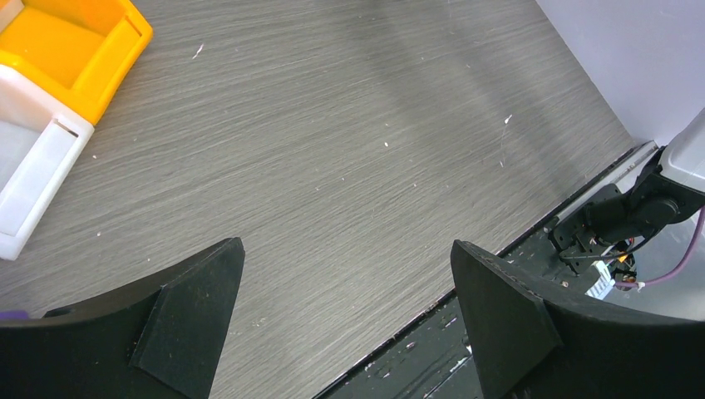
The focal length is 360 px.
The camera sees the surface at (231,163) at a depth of 14.5 in.
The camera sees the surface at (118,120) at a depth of 13.4 in.
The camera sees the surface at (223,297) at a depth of 4.9 in.
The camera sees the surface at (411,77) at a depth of 20.0 in.
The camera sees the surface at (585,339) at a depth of 2.5 in.
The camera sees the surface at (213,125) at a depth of 14.7 in.
